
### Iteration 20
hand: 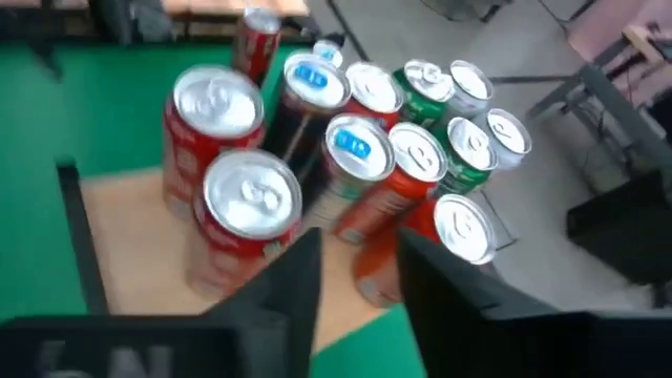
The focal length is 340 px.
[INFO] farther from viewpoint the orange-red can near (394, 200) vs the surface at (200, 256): the orange-red can near (394, 200)
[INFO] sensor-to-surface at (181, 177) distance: 231 mm

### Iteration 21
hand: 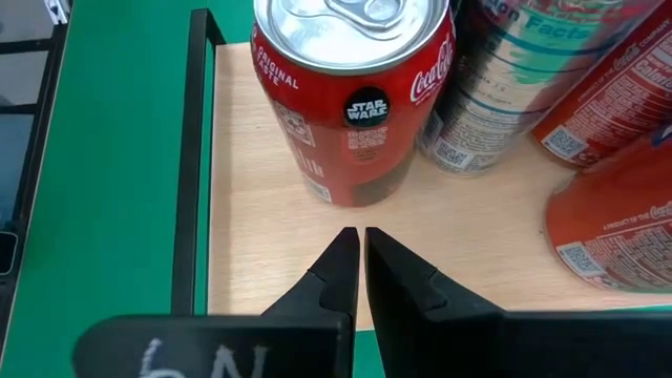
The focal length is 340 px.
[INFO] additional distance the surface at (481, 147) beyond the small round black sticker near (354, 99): 72 mm

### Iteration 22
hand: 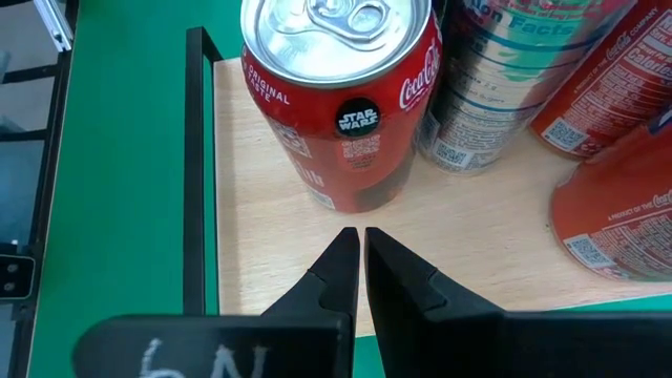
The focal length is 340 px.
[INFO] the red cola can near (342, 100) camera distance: 94 mm

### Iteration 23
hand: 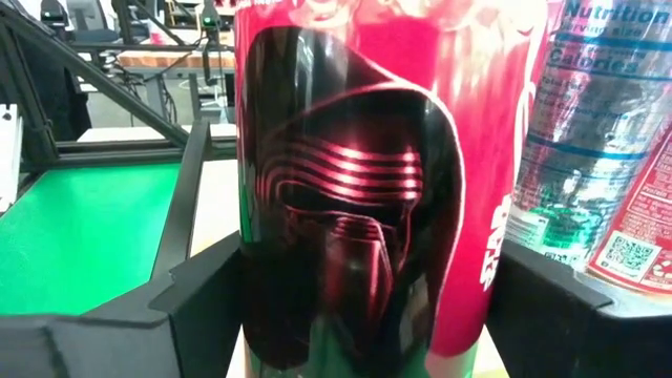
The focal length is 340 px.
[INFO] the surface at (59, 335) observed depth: 37 mm
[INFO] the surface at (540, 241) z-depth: 135 mm
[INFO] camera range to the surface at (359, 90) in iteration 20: 276 mm
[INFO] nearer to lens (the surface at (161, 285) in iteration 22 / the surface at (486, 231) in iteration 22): the surface at (486, 231) in iteration 22
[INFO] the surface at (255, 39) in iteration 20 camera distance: 493 mm
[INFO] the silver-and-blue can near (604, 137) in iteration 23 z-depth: 113 mm
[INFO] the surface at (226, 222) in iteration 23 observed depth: 200 mm
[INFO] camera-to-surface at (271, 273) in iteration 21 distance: 194 mm
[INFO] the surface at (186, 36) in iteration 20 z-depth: 568 mm
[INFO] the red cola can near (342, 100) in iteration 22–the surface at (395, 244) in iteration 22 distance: 42 mm
